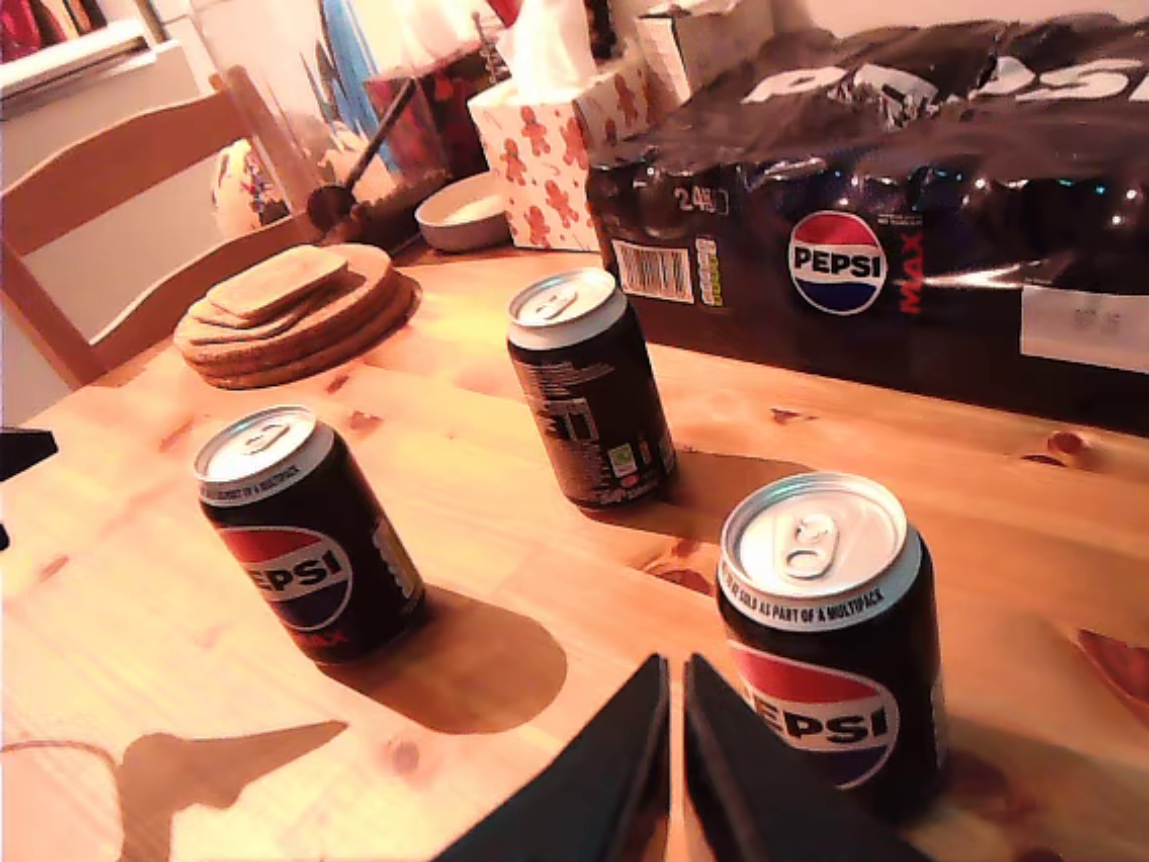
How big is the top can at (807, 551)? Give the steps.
Physical span ≈ 5.7 cm
Edges: (721, 551), (919, 551)
Span in the image = 919 - 721 = 198 px
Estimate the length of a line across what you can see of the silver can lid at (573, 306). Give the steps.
Physical span ≈ 5.3 cm
Edges: (512, 324), (621, 293)
Span in the image = √((621 - 512)² + (324 - 293)²) = 113 px
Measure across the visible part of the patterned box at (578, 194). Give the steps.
Physical span ≈ 11.6 cm
Edges: (560, 99), (589, 248)
Span in the image = √((589 - 560)² + (248 - 99)²) = 152 px
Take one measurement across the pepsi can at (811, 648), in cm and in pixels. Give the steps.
Physical span ≈ 5.9 cm
Edges: (735, 655), (937, 639)
Span in the image = √((937 - 735)² + (655 - 639)²) = 203 px
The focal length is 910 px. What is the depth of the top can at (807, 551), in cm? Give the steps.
Distance = focal length × physical span / span in the image = 910 × 5.7 / 198 = 26.2 cm
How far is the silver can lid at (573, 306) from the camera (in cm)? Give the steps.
Distance = focal length × physical span / span in the image = 910 × 5.3 / 113 = 42.7 cm
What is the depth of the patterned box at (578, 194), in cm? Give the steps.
Distance = focal length × physical span / span in the image = 910 × 11.6 / 152 = 69.4 cm
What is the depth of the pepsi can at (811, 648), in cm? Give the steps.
Distance = focal length × physical span / span in the image = 910 × 5.9 / 203 = 26.4 cm
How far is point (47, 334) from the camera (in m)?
0.776
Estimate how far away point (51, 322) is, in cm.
77.8
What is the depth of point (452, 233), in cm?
80.9
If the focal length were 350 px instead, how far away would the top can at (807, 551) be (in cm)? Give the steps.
Distance = focal length × physical span / span in the image = 350 × 5.7 / 198 = 10.1 cm
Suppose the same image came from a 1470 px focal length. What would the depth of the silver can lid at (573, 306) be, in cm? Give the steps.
Distance = focal length × physical span / span in the image = 1470 × 5.3 / 113 = 68.9 cm
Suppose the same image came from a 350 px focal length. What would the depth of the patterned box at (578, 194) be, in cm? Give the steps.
Distance = focal length × physical span / span in the image = 350 × 11.6 / 152 = 26.7 cm
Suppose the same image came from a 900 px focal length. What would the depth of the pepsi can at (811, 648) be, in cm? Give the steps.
Distance = focal length × physical span / span in the image = 900 × 5.9 / 203 = 26.2 cm
